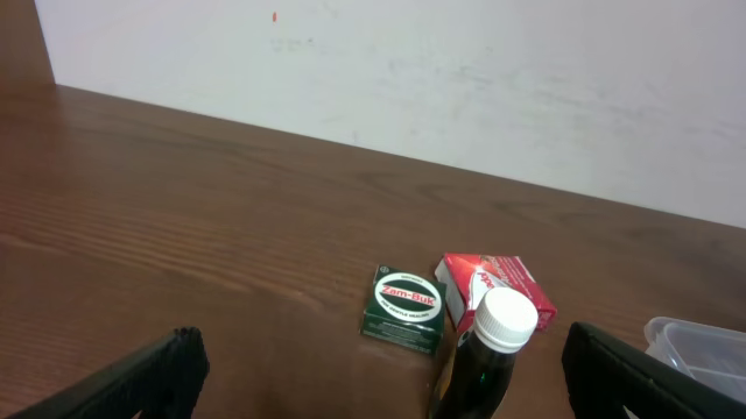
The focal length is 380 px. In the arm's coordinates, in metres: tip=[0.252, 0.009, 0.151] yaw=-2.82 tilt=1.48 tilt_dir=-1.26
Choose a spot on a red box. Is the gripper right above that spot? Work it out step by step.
Red box: at (472, 272)
Spot straight below the gripper: below the image
Error right in the image ≈ 0.113 m
Error up in the image ≈ 0.194 m
Image right, in the arm's axes = (cos(yaw), sin(yaw)) = (cos(-2.82), sin(-2.82)) = (-0.949, -0.316)
Image up, in the arm's axes = (-sin(yaw), cos(yaw)) = (0.316, -0.949)
Move = error right × image right + error up × image up = 0.113 × (-0.949, -0.316) + 0.194 × (0.316, -0.949) = (-0.046, -0.220) m
Goal = tip + move = (0.252, 0.009) + (-0.046, -0.220) = (0.206, -0.211) m
Distance to move = √((-0.046)² + (-0.220)²) = 0.225 m
Lined up (within 0.02 m)? 0.225 ≥ 0.02, so no
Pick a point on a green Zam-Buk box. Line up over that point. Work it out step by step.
Green Zam-Buk box: at (402, 314)
Spot straight below the gripper: below the image
Error right in the image ≈ 0.050 m
Error up in the image ≈ 0.144 m
Image right, in the arm's axes = (cos(yaw), sin(yaw)) = (cos(-2.82), sin(-2.82)) = (-0.949, -0.316)
Image up, in the arm's axes = (-sin(yaw), cos(yaw)) = (0.316, -0.949)
Move = error right × image right + error up × image up = 0.050 × (-0.949, -0.316) + 0.144 × (0.316, -0.949) = (-0.002, -0.152) m
Goal = tip + move = (0.252, 0.009) + (-0.002, -0.152) = (0.250, -0.143) m
Distance to move = √((-0.002)² + (-0.152)²) = 0.152 m
Already lined up (within 0.02 m)? 0.152 ≥ 0.02, so no
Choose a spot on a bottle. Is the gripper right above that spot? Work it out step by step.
Bottle: at (474, 376)
Spot straight below the gripper: below the image
Error right in the image ≈ 0.075 m
Error up in the image ≈ 0.063 m
Image right, in the arm's axes = (cos(yaw), sin(yaw)) = (cos(-2.82), sin(-2.82)) = (-0.949, -0.316)
Image up, in the arm's axes = (-sin(yaw), cos(yaw)) = (0.316, -0.949)
Move = error right × image right + error up × image up = 0.075 × (-0.949, -0.316) + 0.063 × (0.316, -0.949) = (-0.051, -0.083) m
Goal = tip + move = (0.252, 0.009) + (-0.051, -0.083) = (0.201, -0.074) m
Distance to move = √((-0.051)² + (-0.083)²) = 0.097 m
Lined up (within 0.02 m)? 0.097 ≥ 0.02, so no
